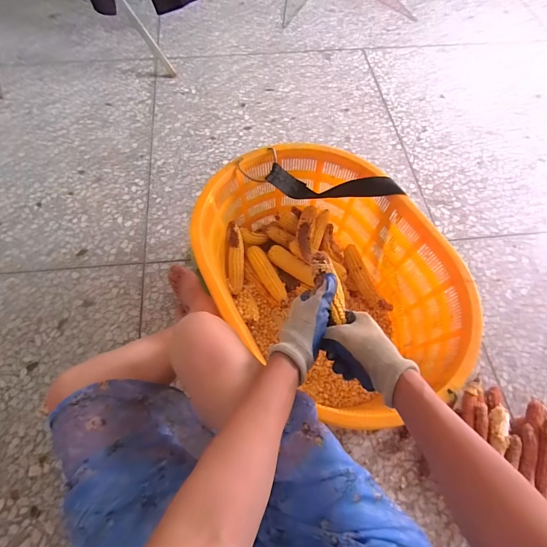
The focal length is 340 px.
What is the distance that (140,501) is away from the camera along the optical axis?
0.42 meters

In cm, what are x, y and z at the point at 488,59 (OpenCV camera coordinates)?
(102.4, -101.7, 166.0)

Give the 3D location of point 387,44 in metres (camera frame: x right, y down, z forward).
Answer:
(0.548, -1.106, 1.673)

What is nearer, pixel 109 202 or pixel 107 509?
pixel 107 509

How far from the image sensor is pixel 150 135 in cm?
131.6

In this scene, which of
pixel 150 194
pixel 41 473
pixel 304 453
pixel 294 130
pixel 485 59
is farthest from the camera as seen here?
pixel 485 59

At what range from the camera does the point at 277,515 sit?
39.0 cm

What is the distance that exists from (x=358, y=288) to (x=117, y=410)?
672 millimetres

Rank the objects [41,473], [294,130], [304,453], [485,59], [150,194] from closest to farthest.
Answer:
[304,453]
[41,473]
[150,194]
[294,130]
[485,59]

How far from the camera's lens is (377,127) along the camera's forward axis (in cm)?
138.4

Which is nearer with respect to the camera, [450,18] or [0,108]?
[0,108]

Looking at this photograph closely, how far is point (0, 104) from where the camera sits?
1.38m

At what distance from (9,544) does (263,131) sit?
1393 millimetres

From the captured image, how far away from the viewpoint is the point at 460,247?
3.604 ft

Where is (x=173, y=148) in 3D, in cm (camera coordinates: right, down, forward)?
(-37.4, -46.5, 127.8)

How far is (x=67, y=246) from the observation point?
41.78 inches

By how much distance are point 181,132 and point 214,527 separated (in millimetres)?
1325

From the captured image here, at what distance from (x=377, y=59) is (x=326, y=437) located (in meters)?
1.72

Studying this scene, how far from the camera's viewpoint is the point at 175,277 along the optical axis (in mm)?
940

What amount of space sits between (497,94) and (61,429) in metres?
1.88

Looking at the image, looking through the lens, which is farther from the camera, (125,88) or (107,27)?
(107,27)

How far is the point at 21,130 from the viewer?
4.329 feet

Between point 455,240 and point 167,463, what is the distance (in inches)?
41.34
